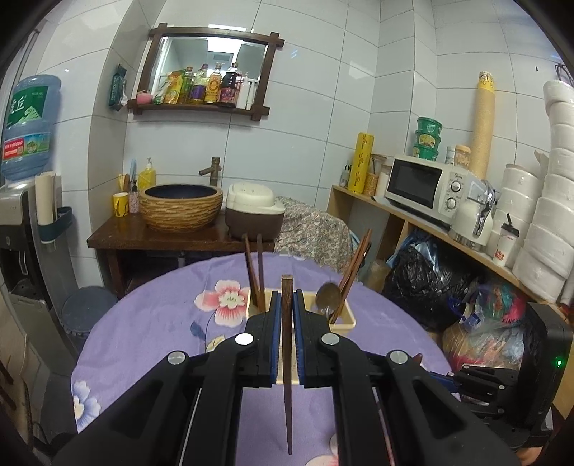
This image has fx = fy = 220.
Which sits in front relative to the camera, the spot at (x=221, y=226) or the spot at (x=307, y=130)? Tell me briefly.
the spot at (x=221, y=226)
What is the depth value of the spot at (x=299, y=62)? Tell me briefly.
It's 98.3 centimetres away.
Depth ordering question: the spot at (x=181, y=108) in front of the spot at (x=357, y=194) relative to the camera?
yes
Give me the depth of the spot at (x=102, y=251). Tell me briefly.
The spot at (x=102, y=251) sits about 71.1 centimetres away.
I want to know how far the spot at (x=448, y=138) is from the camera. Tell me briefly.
Looks like 94.0 centimetres.
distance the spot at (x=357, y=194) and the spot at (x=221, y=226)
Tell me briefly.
I get 74.4 centimetres.
